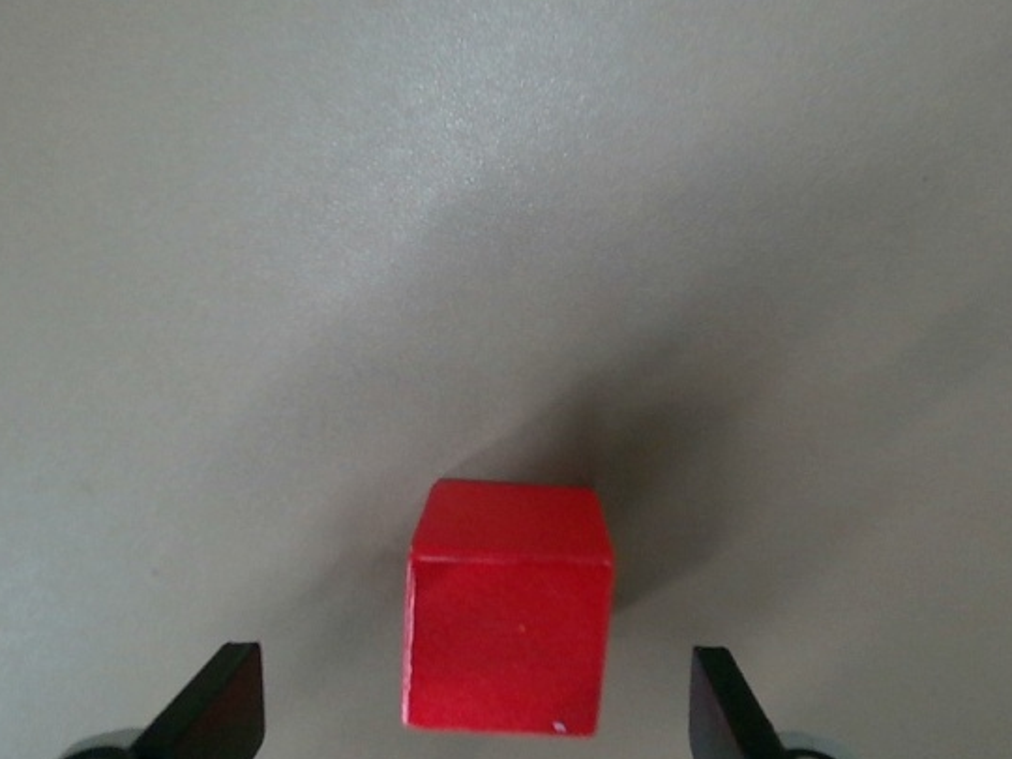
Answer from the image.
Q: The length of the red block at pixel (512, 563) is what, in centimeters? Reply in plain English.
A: The real-world length of the red block at pixel (512, 563) comes to approximately 6cm.
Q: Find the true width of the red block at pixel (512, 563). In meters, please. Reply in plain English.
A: Side to side, the width of the red block at pixel (512, 563) is about 0.04m.
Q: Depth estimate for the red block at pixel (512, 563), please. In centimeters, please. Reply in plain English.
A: Relative to the camera, the red block at pixel (512, 563) sits at a depth of 16cm.
